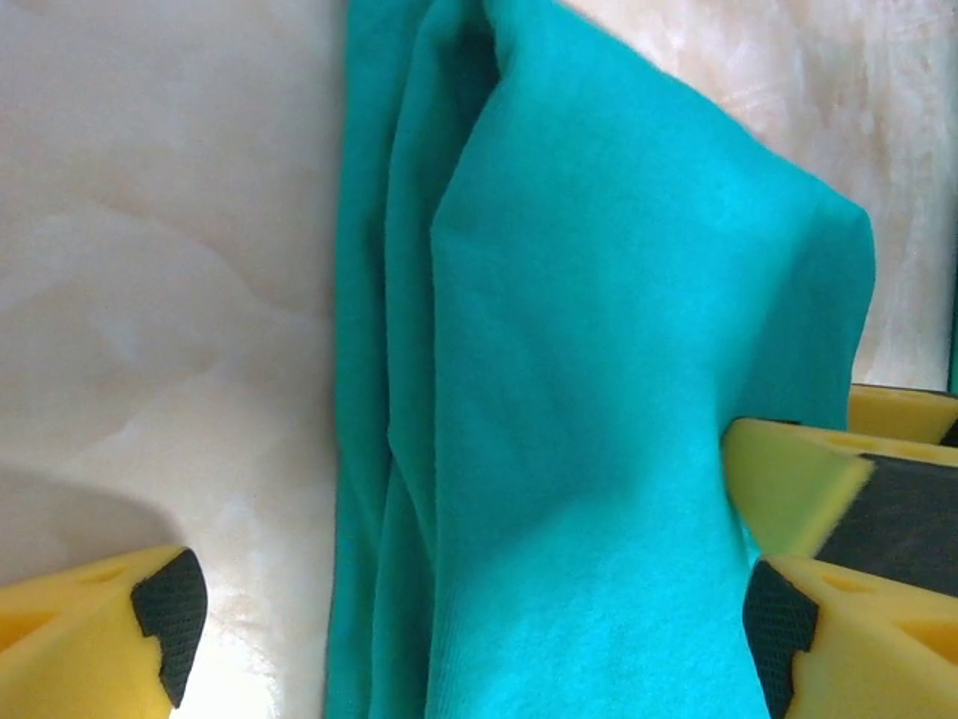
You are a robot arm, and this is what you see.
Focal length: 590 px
Determine whether the teal cloth at pixel (527, 415) is within 74 mm of the end-effector fingertips. (Y/N)
Y
